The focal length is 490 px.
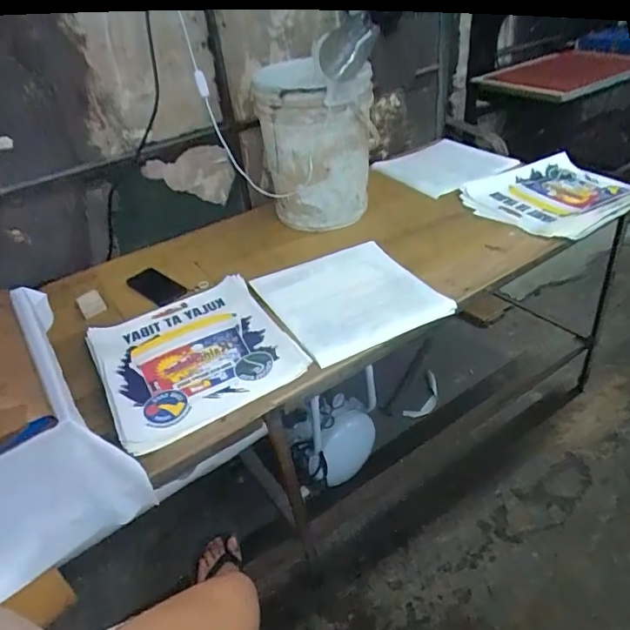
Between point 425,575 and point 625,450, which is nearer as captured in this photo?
point 425,575

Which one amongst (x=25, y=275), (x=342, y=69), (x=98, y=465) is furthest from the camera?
(x=25, y=275)

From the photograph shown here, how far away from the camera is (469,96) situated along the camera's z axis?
2.278 meters

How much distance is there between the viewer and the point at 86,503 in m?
0.699

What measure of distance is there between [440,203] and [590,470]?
0.919 m

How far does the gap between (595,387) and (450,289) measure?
942 mm

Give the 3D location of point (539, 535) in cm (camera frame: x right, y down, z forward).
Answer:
(61.4, 60.4, 134.1)

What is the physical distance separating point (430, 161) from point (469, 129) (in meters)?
1.115

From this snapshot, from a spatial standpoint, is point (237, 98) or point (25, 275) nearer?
point (25, 275)

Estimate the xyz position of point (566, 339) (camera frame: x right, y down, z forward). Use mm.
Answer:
(947, 94, 1846)

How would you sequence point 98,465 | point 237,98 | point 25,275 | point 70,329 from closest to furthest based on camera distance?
point 98,465 → point 70,329 → point 25,275 → point 237,98

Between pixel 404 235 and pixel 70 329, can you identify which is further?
pixel 404 235

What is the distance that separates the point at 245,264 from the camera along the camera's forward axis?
4.128ft

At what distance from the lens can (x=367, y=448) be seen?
4.875 ft

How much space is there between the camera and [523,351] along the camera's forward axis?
75.33 inches

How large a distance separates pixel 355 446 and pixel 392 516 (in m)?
0.211

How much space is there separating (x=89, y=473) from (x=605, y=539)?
51.31 inches

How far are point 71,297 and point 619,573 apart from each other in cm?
150.9

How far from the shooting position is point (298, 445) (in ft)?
4.486

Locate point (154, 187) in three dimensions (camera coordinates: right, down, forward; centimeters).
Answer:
(-43.0, -34.1, 131.1)

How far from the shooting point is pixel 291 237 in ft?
4.319

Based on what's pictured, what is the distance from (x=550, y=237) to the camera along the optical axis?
119.2 cm

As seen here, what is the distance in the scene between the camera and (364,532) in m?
1.351
